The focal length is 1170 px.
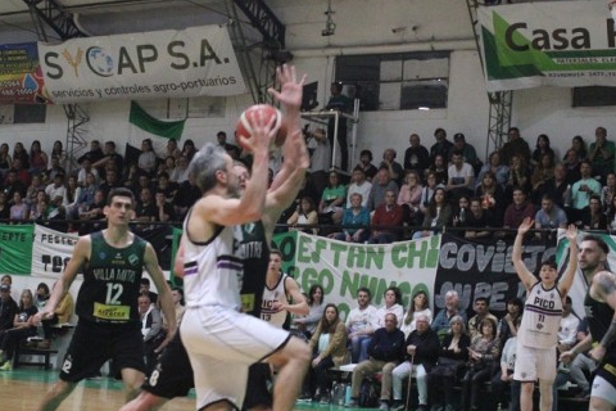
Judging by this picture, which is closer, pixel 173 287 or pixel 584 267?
pixel 584 267

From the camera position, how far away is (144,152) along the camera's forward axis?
94.5 feet

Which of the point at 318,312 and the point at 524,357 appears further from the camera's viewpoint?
the point at 318,312

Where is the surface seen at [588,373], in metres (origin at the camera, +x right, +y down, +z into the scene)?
(4.32, 2.58, 18.11)

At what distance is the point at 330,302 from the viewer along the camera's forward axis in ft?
68.9

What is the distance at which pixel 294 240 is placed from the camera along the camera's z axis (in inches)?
851

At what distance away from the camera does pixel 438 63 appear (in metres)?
26.2

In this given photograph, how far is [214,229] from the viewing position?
6.43 metres

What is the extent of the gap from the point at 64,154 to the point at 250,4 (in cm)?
664

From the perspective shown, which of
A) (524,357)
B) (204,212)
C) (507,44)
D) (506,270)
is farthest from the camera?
(507,44)

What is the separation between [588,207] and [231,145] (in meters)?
9.13

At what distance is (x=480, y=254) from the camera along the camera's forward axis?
64.1 feet

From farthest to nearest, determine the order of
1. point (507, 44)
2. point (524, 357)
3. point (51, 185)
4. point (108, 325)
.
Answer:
1. point (51, 185)
2. point (507, 44)
3. point (524, 357)
4. point (108, 325)

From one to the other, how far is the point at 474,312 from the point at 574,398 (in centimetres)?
238

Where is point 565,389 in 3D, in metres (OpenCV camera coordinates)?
(3.94, 2.82, 17.98)

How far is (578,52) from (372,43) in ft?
18.1

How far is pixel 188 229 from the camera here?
6.49m

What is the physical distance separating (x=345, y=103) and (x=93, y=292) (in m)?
17.5

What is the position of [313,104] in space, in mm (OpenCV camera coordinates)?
(128, -2268, 26496)

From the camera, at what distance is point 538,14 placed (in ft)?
75.5

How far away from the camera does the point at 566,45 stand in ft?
75.3

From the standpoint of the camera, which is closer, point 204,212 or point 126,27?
point 204,212

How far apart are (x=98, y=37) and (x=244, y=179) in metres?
22.9
